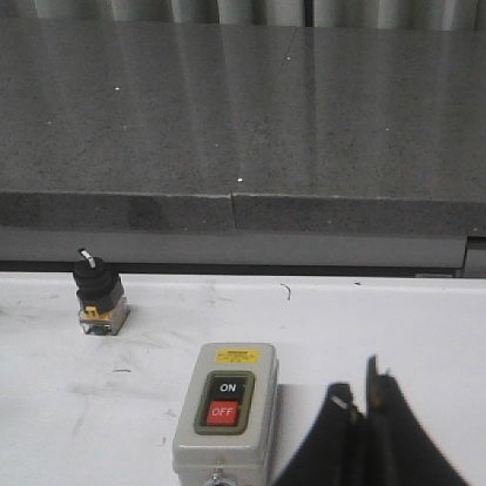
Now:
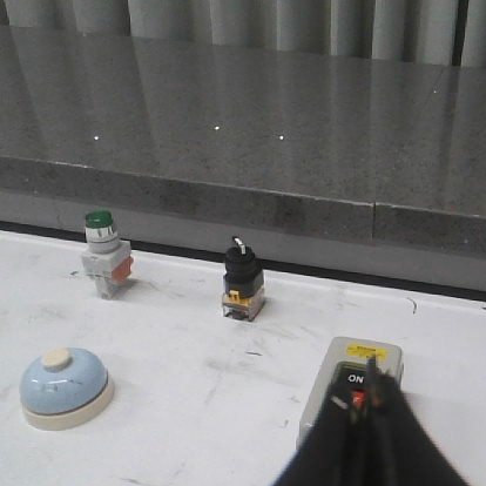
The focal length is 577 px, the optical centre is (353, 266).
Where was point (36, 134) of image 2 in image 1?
out of view
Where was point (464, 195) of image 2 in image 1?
[323, 174]
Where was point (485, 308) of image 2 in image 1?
[357, 283]
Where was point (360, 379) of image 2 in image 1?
[233, 388]
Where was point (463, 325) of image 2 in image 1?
[337, 305]
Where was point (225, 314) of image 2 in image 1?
[86, 331]
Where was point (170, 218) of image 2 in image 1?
[8, 233]
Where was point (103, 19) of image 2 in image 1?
out of view
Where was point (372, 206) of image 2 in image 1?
[230, 197]
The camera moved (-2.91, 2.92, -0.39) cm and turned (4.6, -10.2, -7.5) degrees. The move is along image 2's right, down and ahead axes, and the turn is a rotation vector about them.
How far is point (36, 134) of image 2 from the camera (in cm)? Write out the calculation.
In image 1: out of view, so can't triangulate
Depth by eye ≈ 66.4 cm
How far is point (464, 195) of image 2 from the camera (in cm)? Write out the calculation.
In image 1: (323, 174)
Lens distortion: small
With the camera's turn undone = (323, 174) rotated by (-4.6, 10.2, 7.5) degrees = (435, 224)
Disparity in x = 435 - 464 = -29 px
Pixels from centre = 435 - 353 = 82 px
Depth = (focal length · move right - pixels from centre · move ahead) / disparity = (577 · (-2.91) - 82 · (-0.39)) / (-29) = (-1679.07 - (-31.98)) / (-29) = -1647.09 / (-29) = 56.8 cm
